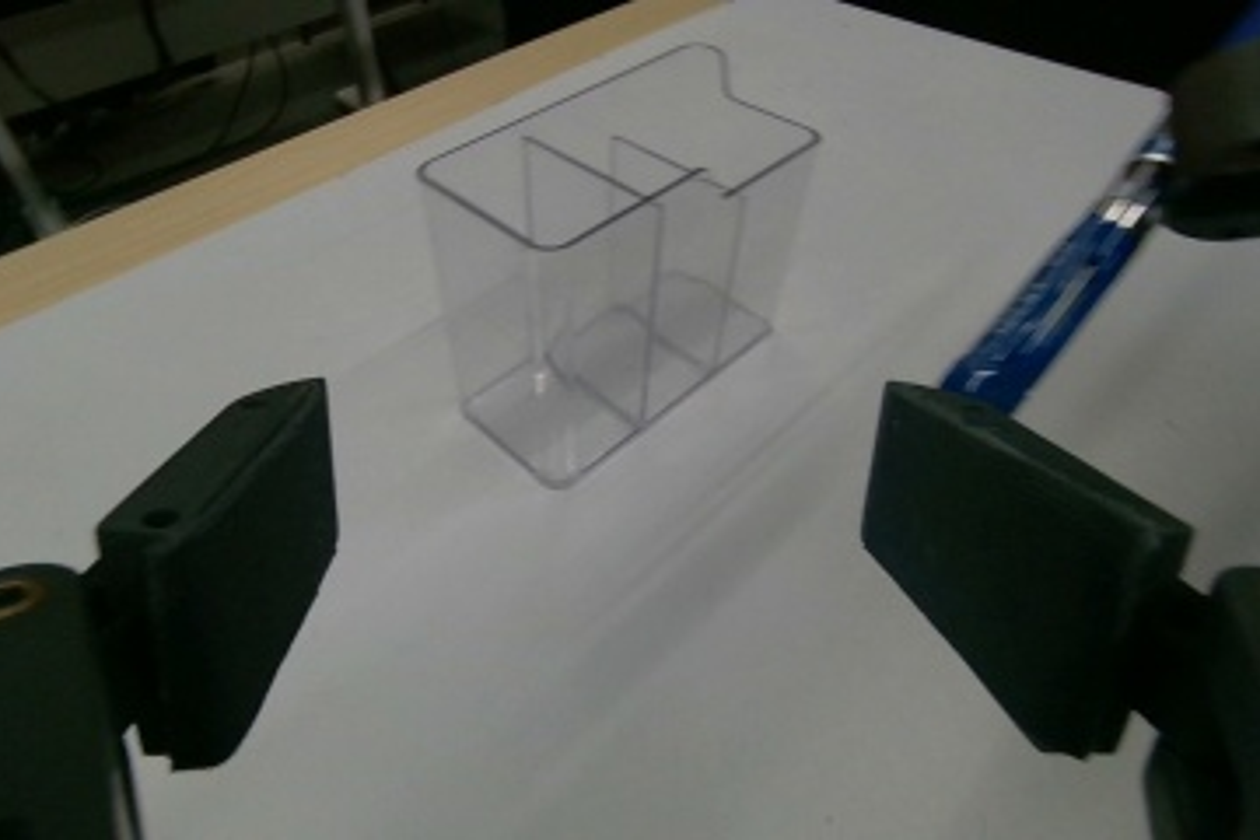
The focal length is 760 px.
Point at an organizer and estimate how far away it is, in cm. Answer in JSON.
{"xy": [565, 320], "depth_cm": 21.3}
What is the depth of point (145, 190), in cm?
155.9
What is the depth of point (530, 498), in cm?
26.6
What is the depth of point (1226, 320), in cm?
31.6
